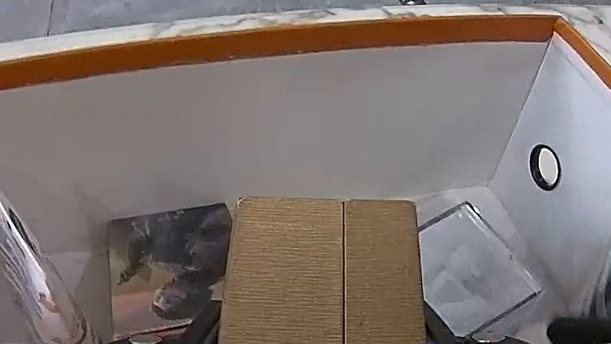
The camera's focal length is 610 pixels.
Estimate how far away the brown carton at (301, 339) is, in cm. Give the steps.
Real size ≈ 4.0 cm
Opposite edges: (220, 338), (423, 342)
Apparent size = sqrt((423 - 220)^2 + (342 - 338)^2) = 203 px
Depth = focal length * real size / apparent size = 610 * 4.0 / 203 = 12.0 cm
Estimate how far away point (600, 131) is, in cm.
24.8
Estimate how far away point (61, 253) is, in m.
0.270
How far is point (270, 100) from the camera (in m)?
0.242
